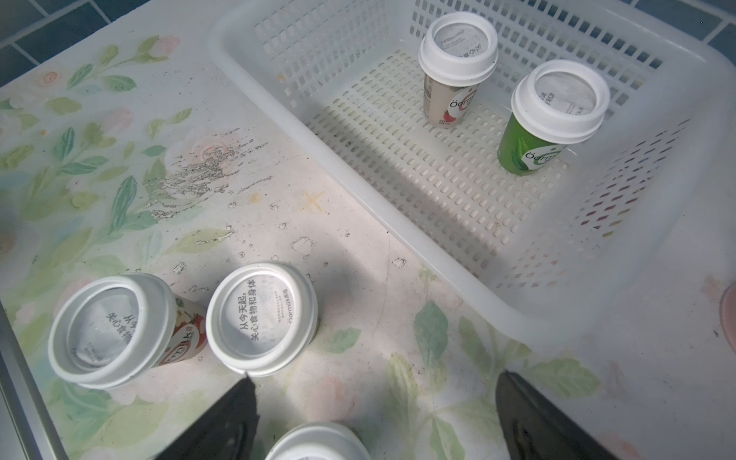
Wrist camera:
**Question:** Please tell me the depth of the spot at pixel (92,50) as seen from the camera.
**Answer:** 380 millimetres

**Question:** please estimate depth for the spot at pixel (364,283)
**Answer:** 251 millimetres

**Question:** Along the viewing direction, how far away is the spot at pixel (371,205)?
**Answer:** 161 millimetres

**Question:** please estimate depth for the spot at pixel (315,104)
**Answer:** 311 millimetres

**Question:** The spot at pixel (367,349) is how far from the camera?
**Answer:** 231 millimetres

**Question:** Tell me the distance between the camera and the spot at pixel (94,422).
**Answer:** 220 millimetres

**Question:** please estimate depth for the spot at pixel (369,46)
**Answer:** 309 millimetres

